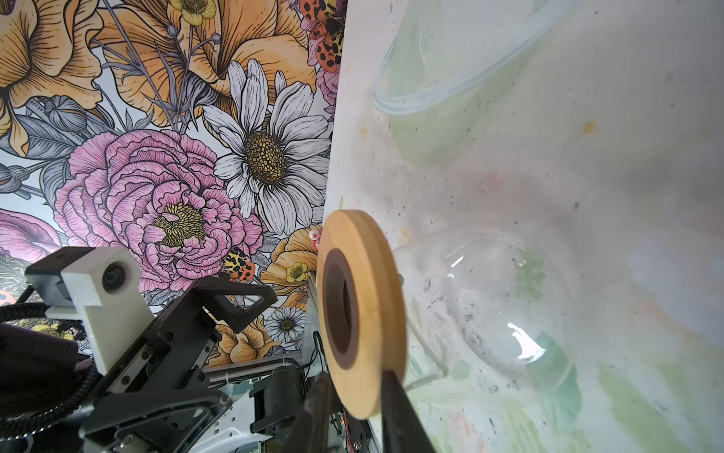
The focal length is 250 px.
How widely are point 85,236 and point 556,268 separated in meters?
0.73

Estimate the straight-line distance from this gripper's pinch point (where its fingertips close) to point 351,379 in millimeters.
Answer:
30

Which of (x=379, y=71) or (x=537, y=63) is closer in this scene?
(x=537, y=63)

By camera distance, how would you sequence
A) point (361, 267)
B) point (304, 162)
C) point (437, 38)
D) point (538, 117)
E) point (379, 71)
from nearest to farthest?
point (361, 267)
point (538, 117)
point (437, 38)
point (379, 71)
point (304, 162)

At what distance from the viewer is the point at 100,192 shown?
475mm

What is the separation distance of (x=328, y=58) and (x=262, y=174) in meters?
0.27

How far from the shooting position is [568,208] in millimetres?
146

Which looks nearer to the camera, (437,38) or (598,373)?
(598,373)

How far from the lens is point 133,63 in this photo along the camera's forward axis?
0.42 metres

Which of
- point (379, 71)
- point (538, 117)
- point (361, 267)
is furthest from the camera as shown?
point (379, 71)

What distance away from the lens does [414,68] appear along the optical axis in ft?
0.90

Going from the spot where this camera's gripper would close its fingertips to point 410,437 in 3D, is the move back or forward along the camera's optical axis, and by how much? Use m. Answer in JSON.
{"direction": "back", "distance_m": 0.032}

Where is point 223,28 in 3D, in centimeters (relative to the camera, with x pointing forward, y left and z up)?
(44.8, 23.2, 34.9)

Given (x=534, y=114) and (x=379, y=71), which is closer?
(x=534, y=114)

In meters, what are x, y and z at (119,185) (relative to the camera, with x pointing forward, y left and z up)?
(0.482, 0.446, 0.096)

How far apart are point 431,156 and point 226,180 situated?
45.7 centimetres

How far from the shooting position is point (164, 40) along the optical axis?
0.43 meters

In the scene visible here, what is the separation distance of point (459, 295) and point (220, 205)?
52.8 cm

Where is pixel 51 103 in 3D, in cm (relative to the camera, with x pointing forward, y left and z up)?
(40.9, 48.7, 20.6)

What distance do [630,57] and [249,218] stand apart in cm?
60.5

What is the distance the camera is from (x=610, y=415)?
13.0cm

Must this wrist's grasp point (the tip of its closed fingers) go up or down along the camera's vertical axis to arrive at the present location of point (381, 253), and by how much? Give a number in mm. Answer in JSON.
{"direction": "up", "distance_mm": 45}

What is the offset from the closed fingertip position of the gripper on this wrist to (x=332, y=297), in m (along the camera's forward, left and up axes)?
(0.055, 0.012, 0.018)

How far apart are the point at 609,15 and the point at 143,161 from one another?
0.63 meters

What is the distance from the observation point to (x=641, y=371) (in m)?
0.12

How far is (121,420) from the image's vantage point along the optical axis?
14.9 centimetres

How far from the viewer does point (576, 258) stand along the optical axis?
14.3 centimetres
